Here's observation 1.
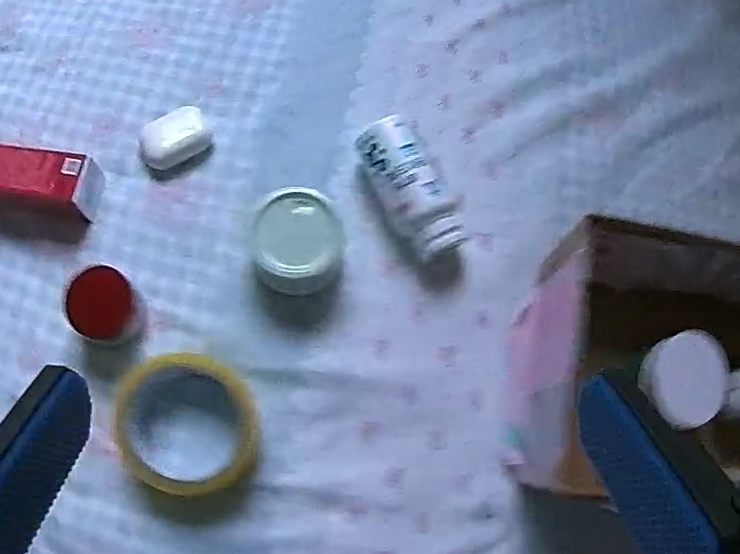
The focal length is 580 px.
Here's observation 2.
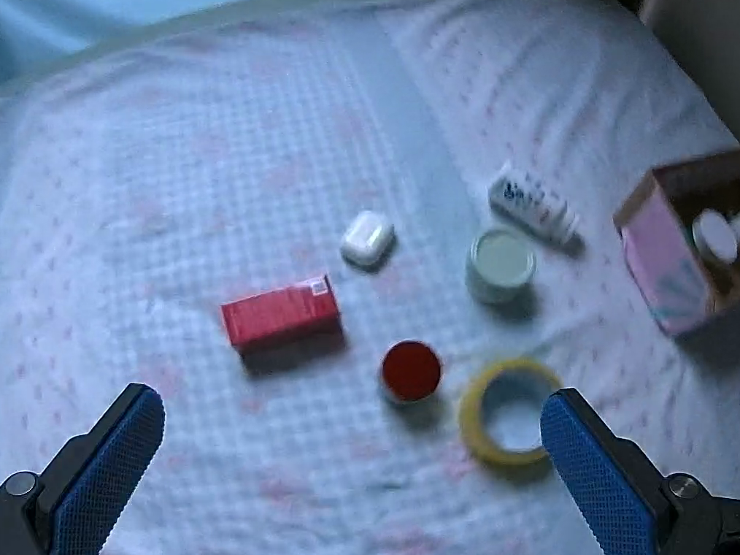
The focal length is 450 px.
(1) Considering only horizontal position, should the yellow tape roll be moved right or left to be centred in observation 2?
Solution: left
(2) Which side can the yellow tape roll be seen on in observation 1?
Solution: left
